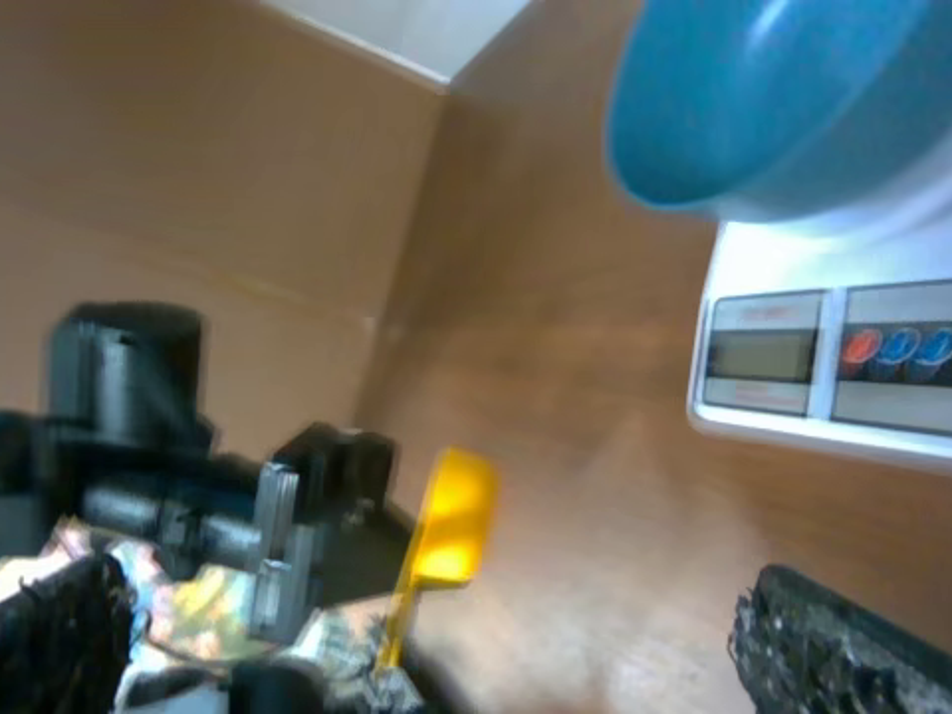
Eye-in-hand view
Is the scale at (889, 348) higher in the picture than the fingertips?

yes

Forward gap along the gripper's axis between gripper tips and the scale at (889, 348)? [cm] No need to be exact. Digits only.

16

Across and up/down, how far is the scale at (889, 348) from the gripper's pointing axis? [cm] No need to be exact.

17 right, then 3 down

